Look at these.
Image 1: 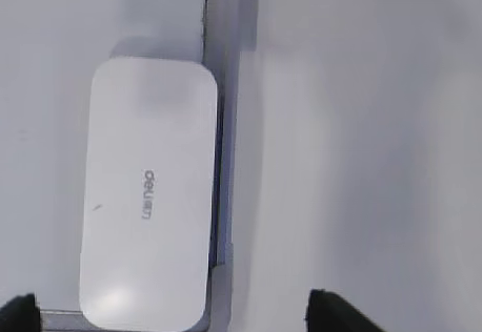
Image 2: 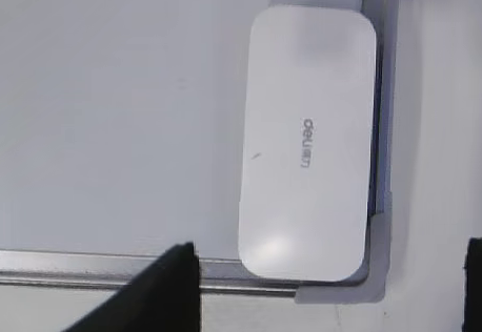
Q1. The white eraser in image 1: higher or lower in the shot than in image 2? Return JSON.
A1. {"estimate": "lower"}

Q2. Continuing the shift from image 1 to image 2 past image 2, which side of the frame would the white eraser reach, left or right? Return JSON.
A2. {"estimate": "right"}

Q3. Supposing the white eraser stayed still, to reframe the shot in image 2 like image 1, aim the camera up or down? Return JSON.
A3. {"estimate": "up"}

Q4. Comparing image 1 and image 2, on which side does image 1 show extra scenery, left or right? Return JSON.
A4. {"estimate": "right"}

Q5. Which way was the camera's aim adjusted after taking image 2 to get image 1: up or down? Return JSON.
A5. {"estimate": "up"}

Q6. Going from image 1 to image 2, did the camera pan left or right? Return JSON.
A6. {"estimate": "left"}

